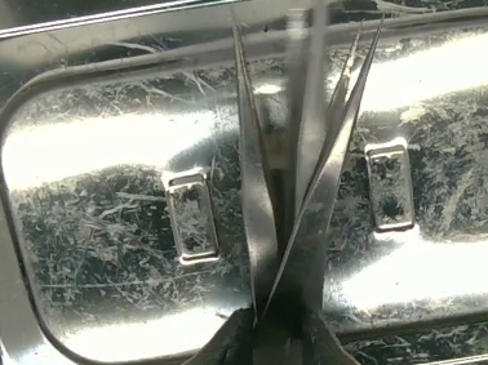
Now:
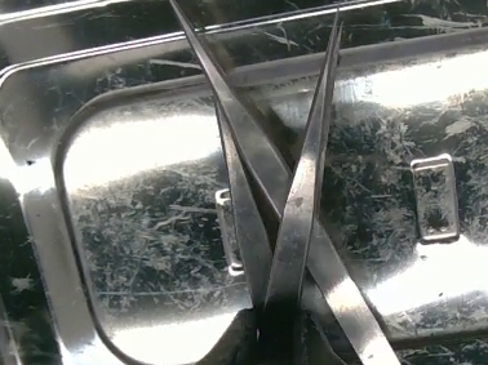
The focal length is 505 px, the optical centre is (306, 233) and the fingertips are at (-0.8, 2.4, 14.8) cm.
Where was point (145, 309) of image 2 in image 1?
[90, 302]
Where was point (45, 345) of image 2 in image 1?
out of view
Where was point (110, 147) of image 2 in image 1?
[52, 132]
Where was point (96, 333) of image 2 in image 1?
[38, 328]
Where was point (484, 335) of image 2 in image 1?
[440, 326]
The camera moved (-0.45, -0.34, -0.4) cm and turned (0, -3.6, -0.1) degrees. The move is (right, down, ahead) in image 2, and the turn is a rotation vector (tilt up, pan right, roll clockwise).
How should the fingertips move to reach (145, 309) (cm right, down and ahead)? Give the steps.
In image 1: (90, 302)
Lens distortion: small
Corrected for the turn = (90, 302) rotated by (0, 3.6, 0.1) degrees = (126, 300)
Shift in x = 126 - 145 = -19 px
Pixels from centre = 126 - 306 = -180 px
Depth = (focal length × move right - pixels from centre × move ahead) / shift = (505 × (-0.45) - (-180) × (-0.4)) / (-19) = (-227.25 - 72) / (-19) = -299.25 / (-19) = 15.8 cm
Right of the camera = (x - centre x) × depth / focal length = (145 - 306) × 15.8 / 505 = -5.0 cm
Down from the camera = (y - centre y) × depth / focal length = (309 - 233) × 15.8 / 505 = 2.4 cm
From the fingertips = (right, down, depth) - fingertips = (-5.0, 2.4, 15.8) - (-0.8, 2.4, 14.8) = (-4.2, 0.0, 1.0) cm
Between the fingers? maybe
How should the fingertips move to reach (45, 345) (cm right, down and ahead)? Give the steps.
In image 1: out of view, so can't triangulate
Depth ≈ 16.8 cm
Right of the camera = (x - centre x) × depth / focal length = (45 - 306) × 16.8 / 505 = -8.7 cm
Down from the camera = (y - centre y) × depth / focal length = (345 - 233) × 16.8 / 505 = 3.7 cm
From the fingertips = (right, down, depth) - fingertips = (-8.7, 3.7, 16.8) - (-0.8, 2.4, 14.8) = (-7.9, 1.3, 2.0) cm
Between the fingers? no
